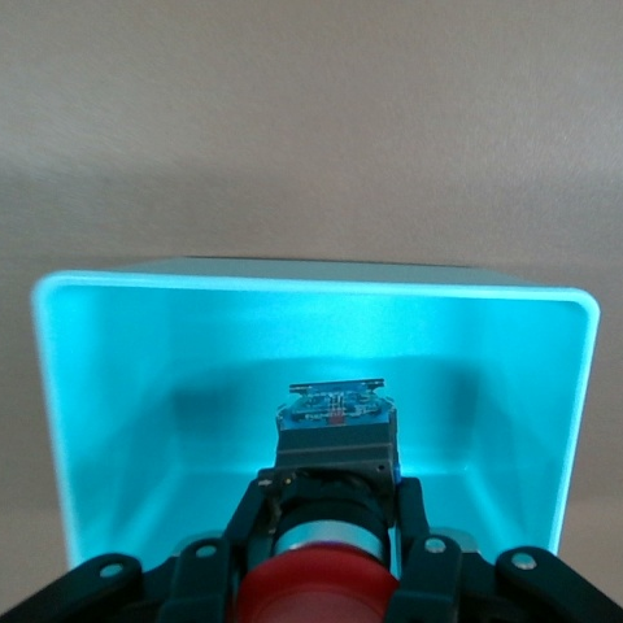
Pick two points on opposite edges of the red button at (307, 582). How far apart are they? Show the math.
Real size: about 3.1 cm
Edge pixels: (243, 582), (396, 582)
Apparent size = 396 - 243 = 153 px
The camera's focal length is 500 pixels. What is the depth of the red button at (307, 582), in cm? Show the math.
Depth = focal length * real size / apparent size = 500 * 3.1 / 153 = 10.1 cm
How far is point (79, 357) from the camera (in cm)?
13.7
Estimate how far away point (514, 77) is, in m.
0.184
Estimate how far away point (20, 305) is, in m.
0.195
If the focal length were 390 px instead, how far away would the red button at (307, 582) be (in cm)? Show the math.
Depth = focal length * real size / apparent size = 390 * 3.1 / 153 = 7.9 cm
